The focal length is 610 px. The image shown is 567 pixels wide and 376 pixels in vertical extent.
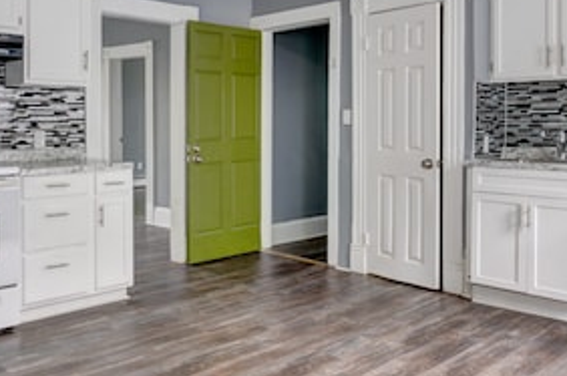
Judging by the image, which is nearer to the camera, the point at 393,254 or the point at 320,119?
the point at 393,254

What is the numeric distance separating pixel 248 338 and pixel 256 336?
0.17 feet

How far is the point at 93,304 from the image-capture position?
3.93 m

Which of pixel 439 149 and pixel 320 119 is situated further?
pixel 320 119

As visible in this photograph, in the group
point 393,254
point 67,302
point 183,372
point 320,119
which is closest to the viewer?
point 183,372

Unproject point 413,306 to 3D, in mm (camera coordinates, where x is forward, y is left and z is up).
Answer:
(4116, -826, -757)

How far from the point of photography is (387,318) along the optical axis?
3.84 metres

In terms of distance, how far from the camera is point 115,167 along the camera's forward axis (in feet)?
13.0

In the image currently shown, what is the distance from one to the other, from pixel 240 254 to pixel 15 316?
94.4 inches

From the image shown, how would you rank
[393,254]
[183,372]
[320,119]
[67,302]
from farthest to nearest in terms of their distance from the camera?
[320,119], [393,254], [67,302], [183,372]

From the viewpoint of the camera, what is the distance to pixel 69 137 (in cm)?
429

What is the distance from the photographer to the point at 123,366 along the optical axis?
299 cm

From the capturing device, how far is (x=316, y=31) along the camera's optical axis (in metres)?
6.37

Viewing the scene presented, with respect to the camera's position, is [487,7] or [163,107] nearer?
[487,7]

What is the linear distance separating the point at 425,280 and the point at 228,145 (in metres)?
1.96

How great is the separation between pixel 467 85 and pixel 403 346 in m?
1.91

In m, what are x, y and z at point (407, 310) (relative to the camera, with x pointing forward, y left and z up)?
(4.02, -0.77, -0.77)

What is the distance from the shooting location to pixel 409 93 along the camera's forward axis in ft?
15.1

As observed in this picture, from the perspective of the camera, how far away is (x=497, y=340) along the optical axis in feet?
11.6

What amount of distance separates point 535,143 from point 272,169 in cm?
235

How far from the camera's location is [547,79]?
4.17 metres

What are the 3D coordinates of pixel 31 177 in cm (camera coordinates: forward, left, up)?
(355, 153, 6)

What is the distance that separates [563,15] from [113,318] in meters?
3.43
